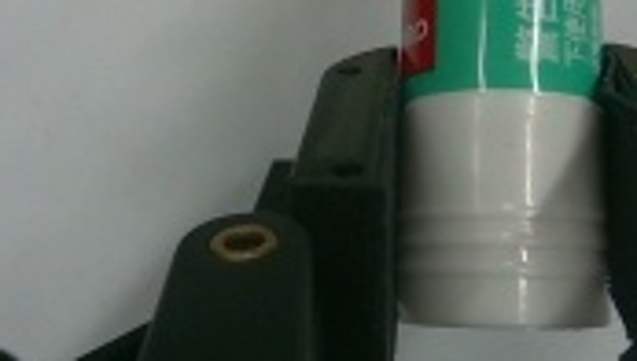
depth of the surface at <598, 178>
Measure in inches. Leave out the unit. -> 4
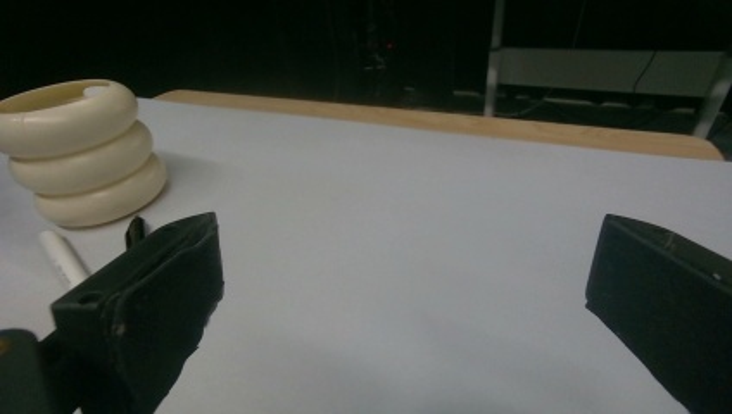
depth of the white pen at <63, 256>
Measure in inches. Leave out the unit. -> 10
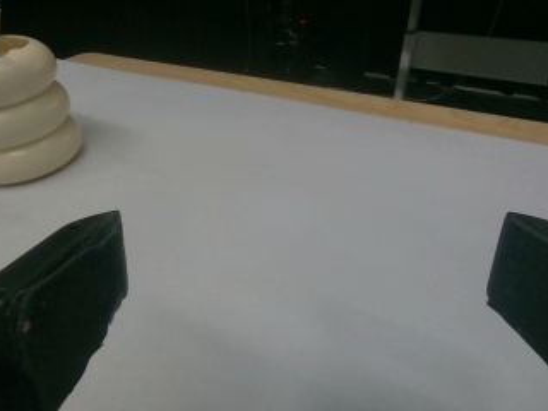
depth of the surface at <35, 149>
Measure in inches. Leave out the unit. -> 12
